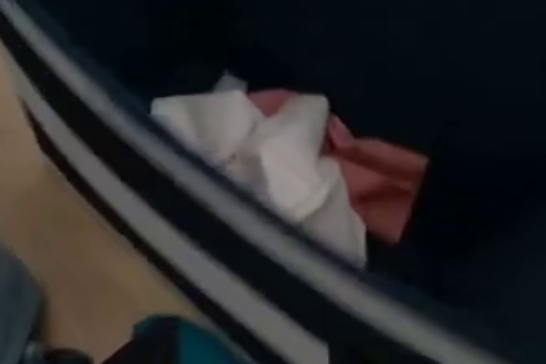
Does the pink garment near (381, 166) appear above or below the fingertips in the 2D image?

Above.

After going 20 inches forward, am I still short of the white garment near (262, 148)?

No.

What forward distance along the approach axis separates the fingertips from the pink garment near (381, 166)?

Roughly 15.0 inches.

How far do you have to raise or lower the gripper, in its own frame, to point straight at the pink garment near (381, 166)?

Down: 2.0 inches.

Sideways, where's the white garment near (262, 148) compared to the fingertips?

Right: 1.4 inches.

